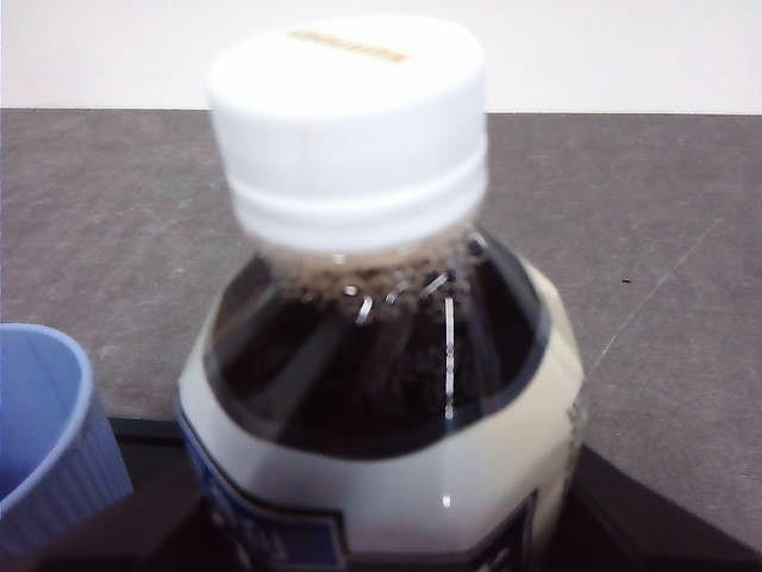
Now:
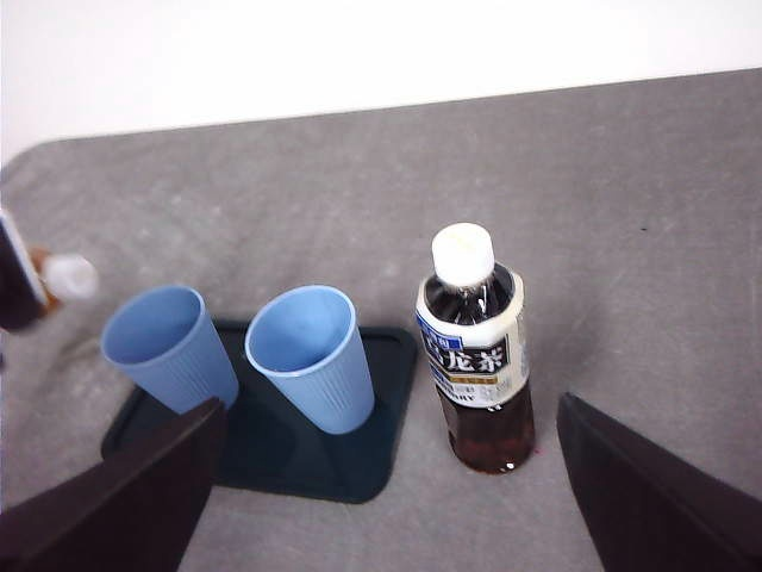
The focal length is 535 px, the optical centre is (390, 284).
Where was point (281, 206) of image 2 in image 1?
[71, 215]
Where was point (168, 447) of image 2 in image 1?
on the gripper
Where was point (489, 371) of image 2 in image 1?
out of view
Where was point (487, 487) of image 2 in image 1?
out of view
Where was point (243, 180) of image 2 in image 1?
[23, 177]
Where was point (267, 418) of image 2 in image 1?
out of view
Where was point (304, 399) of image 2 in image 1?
out of view
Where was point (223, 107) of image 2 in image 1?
[25, 87]
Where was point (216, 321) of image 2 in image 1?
out of view
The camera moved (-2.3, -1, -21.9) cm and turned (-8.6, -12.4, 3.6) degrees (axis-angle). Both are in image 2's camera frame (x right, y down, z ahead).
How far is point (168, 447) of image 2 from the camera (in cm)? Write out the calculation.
Same point in image 1: it moves with the camera, so can't triangulate
Depth ≈ 9.6 cm
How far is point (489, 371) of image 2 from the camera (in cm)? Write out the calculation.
Same point in image 1: out of view, so can't triangulate
Depth ≈ 29.7 cm
